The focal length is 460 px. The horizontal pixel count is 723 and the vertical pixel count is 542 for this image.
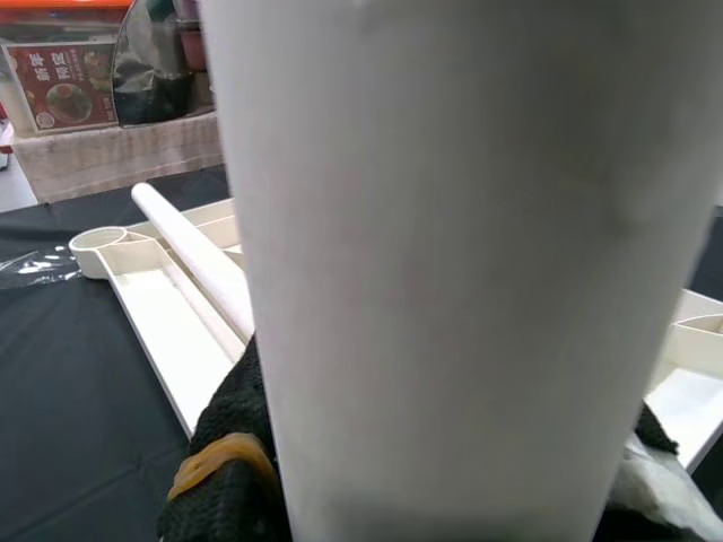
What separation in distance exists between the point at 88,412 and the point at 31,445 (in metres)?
0.035

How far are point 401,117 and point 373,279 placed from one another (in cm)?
1.6

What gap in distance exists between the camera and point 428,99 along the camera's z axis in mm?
40

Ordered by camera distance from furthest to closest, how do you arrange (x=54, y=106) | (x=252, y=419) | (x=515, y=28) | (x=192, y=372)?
(x=54, y=106) → (x=192, y=372) → (x=252, y=419) → (x=515, y=28)

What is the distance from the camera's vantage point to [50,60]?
100.0 cm

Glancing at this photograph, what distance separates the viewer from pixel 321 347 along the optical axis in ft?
0.172

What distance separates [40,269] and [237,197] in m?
0.542

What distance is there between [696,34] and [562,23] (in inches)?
0.44

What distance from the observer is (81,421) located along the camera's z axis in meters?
0.304

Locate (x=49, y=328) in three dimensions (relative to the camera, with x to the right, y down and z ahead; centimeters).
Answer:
(-27.7, 5.4, 39.7)

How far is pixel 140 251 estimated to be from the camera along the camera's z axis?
455mm

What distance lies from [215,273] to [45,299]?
0.683 feet

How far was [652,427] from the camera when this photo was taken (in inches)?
2.61

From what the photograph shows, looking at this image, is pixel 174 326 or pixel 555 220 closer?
pixel 555 220

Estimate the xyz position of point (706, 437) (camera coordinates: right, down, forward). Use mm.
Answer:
(182, 91, 240)

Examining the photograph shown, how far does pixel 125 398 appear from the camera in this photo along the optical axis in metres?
0.321

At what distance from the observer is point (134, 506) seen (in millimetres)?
250

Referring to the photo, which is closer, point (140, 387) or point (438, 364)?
point (438, 364)

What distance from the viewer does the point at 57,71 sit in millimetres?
1013

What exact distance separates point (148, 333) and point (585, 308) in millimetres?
343

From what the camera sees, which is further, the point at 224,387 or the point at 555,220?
the point at 224,387

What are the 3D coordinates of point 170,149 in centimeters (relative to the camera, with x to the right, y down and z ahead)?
(-49.8, -30.3, 116.6)

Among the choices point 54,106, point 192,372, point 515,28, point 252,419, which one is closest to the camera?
point 515,28
